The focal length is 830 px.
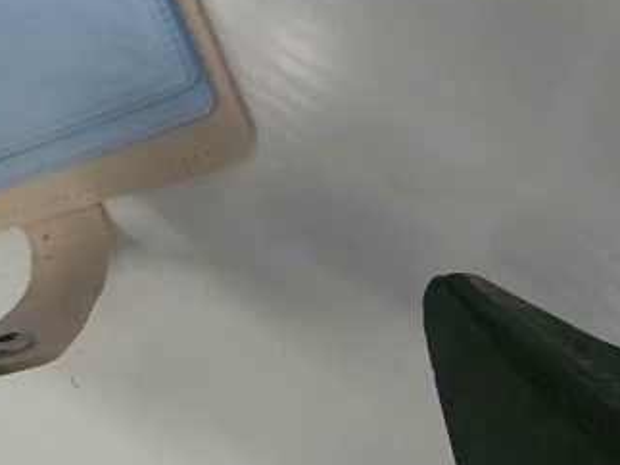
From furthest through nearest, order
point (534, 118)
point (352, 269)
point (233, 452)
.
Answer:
point (233, 452), point (352, 269), point (534, 118)

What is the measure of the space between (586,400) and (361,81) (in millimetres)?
88

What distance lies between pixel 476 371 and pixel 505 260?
0.052 meters

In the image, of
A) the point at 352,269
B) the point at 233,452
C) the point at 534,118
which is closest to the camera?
the point at 534,118

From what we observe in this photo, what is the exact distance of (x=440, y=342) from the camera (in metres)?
0.149

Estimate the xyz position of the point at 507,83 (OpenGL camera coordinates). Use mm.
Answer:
(37, 28, -161)

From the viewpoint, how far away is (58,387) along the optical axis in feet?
0.704

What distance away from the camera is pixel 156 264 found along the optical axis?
192 mm

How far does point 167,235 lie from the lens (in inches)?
7.42

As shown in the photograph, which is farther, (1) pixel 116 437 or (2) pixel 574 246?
(1) pixel 116 437

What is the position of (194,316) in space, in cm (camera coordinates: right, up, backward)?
(-2.8, -2.0, -19.7)

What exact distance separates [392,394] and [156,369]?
0.058 metres

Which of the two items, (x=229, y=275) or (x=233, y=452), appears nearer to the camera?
(x=229, y=275)

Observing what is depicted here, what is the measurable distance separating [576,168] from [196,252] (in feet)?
0.269

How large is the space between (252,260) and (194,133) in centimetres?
3.2

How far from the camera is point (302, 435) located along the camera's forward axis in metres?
0.207

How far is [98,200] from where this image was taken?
0.186 m

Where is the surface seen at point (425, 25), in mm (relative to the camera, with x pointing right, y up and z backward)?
(21, 39, -159)

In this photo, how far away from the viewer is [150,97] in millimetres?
170

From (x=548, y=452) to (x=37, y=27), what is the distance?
0.127 meters

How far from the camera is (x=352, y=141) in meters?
0.171

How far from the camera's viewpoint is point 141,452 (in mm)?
219
